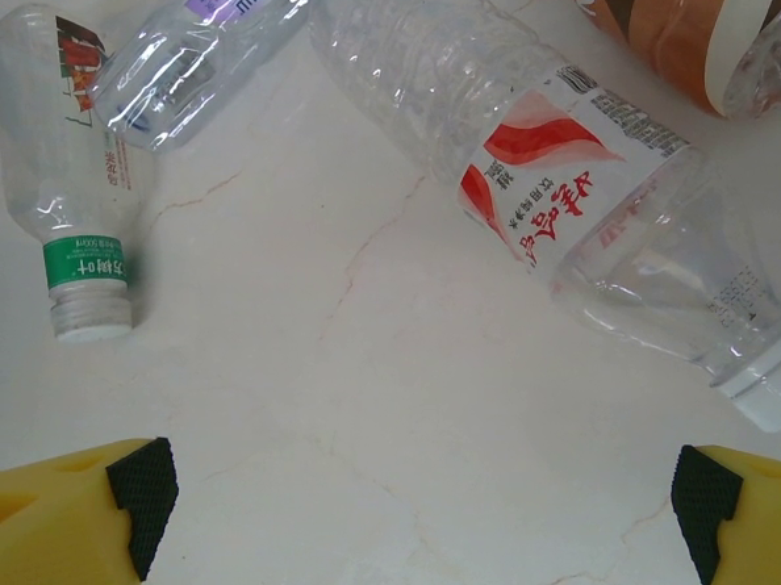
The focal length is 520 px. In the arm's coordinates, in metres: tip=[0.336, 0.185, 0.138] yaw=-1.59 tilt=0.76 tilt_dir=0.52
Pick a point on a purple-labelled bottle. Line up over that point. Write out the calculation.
Purple-labelled bottle: at (197, 33)
Where the gripper would land: (561, 416)
Gap right in the image: about -0.172 m
Gap up in the image: about 0.191 m
Image right, in the arm's axes = (cos(yaw), sin(yaw)) = (cos(-1.59), sin(-1.59)) = (-0.019, -1.000)
Image up, in the arm's axes = (-sin(yaw), cos(yaw)) = (1.000, -0.019)
Move = gap right * image right + gap up * image up = -0.172 * (-0.019, -1.000) + 0.191 * (1.000, -0.019) = (0.194, 0.168) m
Target = tip + move = (0.336, 0.185) + (0.194, 0.168) = (0.530, 0.353) m
Distance to move = sqrt(0.194^2 + 0.168^2) = 0.257 m
Lined up already (within 0.02 m)? 0.257 >= 0.02, so no
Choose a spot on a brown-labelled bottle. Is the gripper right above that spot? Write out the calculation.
Brown-labelled bottle: at (684, 20)
Where the gripper would land: (561, 416)
Gap right in the image: about 0.052 m
Gap up in the image: about 0.121 m
Image right, in the arm's axes = (cos(yaw), sin(yaw)) = (cos(-1.59), sin(-1.59)) = (-0.019, -1.000)
Image up, in the arm's axes = (-sin(yaw), cos(yaw)) = (1.000, -0.019)
Move = gap right * image right + gap up * image up = 0.052 * (-0.019, -1.000) + 0.121 * (1.000, -0.019) = (0.120, -0.054) m
Target = tip + move = (0.336, 0.185) + (0.120, -0.054) = (0.456, 0.131) m
Distance to move = sqrt(0.120^2 + (-0.054)^2) = 0.132 m
Lined up (within 0.02 m)? 0.132 >= 0.02, so no
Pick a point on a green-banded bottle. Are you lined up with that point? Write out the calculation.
Green-banded bottle: at (79, 164)
Where the gripper would land: (561, 416)
Gap right in the image: about -0.262 m
Gap up in the image: about 0.134 m
Image right, in the arm's axes = (cos(yaw), sin(yaw)) = (cos(-1.59), sin(-1.59)) = (-0.019, -1.000)
Image up, in the arm's axes = (-sin(yaw), cos(yaw)) = (1.000, -0.019)
Move = gap right * image right + gap up * image up = -0.262 * (-0.019, -1.000) + 0.134 * (1.000, -0.019) = (0.139, 0.259) m
Target = tip + move = (0.336, 0.185) + (0.139, 0.259) = (0.475, 0.444) m
Distance to move = sqrt(0.139^2 + 0.259^2) = 0.294 m
Lined up (within 0.02 m)? 0.294 >= 0.02, so no
